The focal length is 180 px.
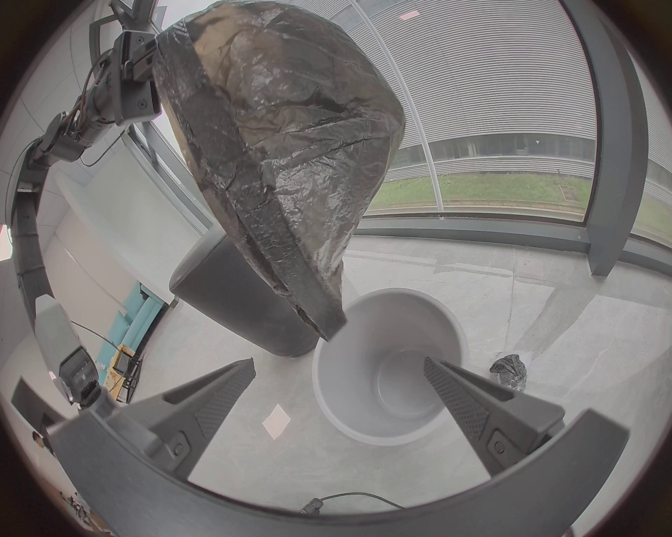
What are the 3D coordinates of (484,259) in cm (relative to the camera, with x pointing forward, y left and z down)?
(45.9, -45.8, -3.2)

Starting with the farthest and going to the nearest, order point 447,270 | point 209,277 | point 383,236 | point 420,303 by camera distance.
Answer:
point 383,236, point 447,270, point 209,277, point 420,303

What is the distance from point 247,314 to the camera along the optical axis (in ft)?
1.346

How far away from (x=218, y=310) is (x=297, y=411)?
37.6 centimetres

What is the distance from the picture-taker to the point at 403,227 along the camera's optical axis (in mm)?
676

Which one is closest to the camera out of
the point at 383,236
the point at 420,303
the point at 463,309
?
the point at 420,303

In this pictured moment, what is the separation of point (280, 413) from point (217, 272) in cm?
48.2

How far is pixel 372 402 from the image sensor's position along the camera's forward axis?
336mm

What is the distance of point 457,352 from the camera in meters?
0.195

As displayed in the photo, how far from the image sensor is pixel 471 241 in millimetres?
520

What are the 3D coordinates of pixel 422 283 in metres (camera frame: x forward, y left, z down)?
(0.531, -0.272, 0.044)

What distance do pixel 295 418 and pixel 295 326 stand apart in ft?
0.955

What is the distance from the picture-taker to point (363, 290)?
0.636m

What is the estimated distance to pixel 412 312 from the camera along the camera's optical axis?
0.296 meters

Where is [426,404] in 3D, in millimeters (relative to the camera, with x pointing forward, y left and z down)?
(317, -200, 297)

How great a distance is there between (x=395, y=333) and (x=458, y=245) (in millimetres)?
399

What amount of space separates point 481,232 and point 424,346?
16.17 inches

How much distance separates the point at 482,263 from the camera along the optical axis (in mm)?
457

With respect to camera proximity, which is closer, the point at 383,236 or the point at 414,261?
the point at 414,261

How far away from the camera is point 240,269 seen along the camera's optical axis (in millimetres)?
360

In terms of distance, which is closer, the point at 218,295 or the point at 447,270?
the point at 218,295

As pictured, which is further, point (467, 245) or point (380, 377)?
point (467, 245)

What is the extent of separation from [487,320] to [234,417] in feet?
3.036
